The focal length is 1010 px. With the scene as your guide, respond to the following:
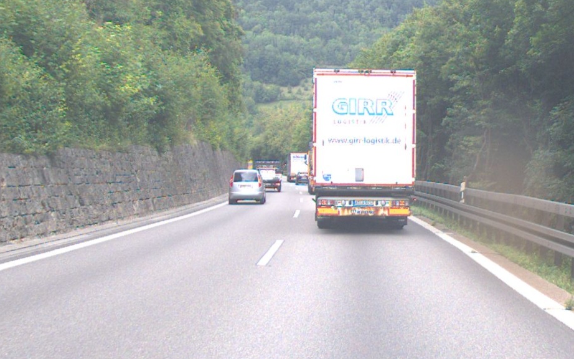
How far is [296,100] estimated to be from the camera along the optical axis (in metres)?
24.3

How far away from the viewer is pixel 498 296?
13.1 metres

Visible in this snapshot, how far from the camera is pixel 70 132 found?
88.7ft

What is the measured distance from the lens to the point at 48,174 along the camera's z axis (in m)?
23.7

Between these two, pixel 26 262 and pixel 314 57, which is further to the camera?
pixel 314 57

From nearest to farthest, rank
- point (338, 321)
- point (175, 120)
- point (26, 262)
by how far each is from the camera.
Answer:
point (338, 321) < point (26, 262) < point (175, 120)

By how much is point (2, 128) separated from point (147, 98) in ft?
56.6

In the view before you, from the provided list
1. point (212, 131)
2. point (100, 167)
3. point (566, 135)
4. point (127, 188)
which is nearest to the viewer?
point (100, 167)

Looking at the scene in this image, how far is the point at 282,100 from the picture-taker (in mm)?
24283

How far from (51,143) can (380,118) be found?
25.1 feet

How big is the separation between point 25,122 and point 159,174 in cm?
1613

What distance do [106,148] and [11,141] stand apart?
8.62m

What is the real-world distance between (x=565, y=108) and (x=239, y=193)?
628 inches

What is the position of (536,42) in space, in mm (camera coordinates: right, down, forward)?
(8249, -4304, 32570)

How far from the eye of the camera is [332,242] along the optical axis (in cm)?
2230

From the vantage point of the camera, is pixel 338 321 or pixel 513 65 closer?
pixel 338 321

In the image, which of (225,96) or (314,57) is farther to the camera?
(225,96)

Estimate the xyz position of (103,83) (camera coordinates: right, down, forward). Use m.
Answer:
(-5.49, -2.74, 31.00)

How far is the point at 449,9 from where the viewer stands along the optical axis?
5681 cm

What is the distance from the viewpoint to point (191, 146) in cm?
5146

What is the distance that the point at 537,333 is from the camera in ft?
32.5

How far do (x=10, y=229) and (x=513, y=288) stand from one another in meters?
10.6

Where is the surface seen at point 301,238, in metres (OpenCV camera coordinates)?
(0.33, 1.30, 23.54)
